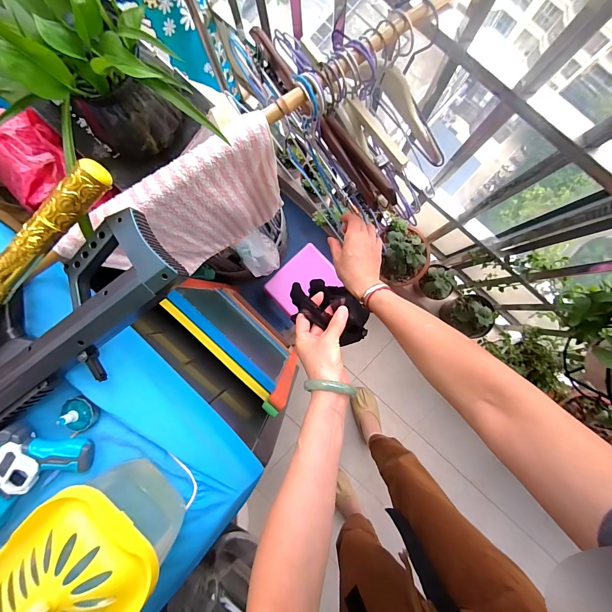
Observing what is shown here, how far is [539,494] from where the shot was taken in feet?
0.820

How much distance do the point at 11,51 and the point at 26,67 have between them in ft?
0.037

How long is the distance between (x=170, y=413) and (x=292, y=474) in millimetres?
174

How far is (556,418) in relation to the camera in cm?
26.5

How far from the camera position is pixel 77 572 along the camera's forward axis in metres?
0.243

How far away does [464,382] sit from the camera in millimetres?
328

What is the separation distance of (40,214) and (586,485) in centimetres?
49.9

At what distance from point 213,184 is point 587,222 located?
0.577 meters

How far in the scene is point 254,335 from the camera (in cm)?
85.2

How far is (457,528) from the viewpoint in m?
0.570

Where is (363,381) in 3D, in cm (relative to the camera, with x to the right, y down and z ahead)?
(22.4, 29.4, 116.6)

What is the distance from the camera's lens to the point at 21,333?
327 mm

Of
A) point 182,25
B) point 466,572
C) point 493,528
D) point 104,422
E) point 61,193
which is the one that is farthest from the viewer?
point 493,528

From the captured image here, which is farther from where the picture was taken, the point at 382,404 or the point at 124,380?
the point at 382,404

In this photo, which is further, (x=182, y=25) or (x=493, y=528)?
(x=493, y=528)

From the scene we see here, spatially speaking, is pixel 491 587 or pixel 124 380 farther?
pixel 491 587

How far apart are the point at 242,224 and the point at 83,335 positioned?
338 millimetres

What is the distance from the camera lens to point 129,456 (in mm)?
356

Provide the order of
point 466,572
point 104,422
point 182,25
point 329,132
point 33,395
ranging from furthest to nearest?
point 182,25 → point 466,572 → point 329,132 → point 104,422 → point 33,395

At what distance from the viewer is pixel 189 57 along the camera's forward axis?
0.775 m

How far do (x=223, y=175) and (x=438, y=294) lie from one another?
0.778 m

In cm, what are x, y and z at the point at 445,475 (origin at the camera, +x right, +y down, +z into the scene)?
(52.0, 63.3, 111.7)

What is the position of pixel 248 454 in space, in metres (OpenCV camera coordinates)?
(-0.081, 0.207, 0.416)
